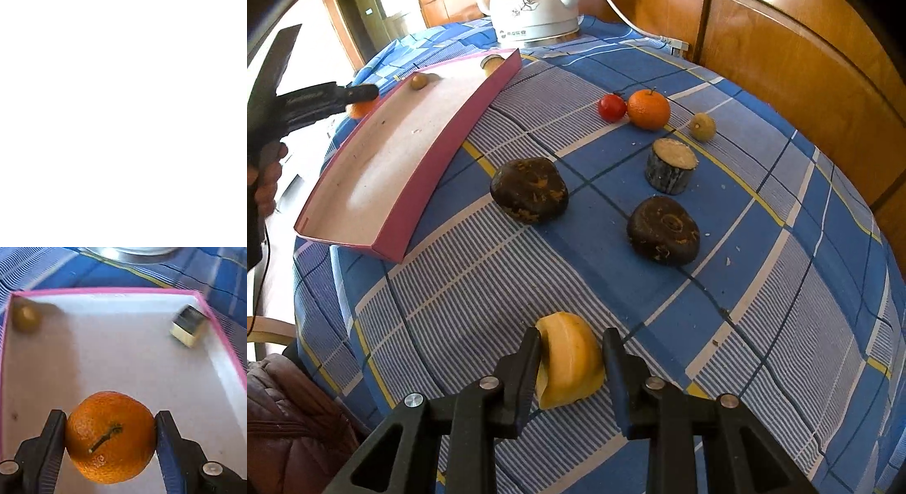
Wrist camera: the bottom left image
Q1. The small block located at <188, 325> — how wide is it in reality? Use meters. Digits only.
A1. 0.027

Q2. Not the pixel distance, the real one: how far is the pink-rimmed white tray located at <241, 378> from the small block located at <188, 325>? Use meters. Digits only.
A2. 0.066

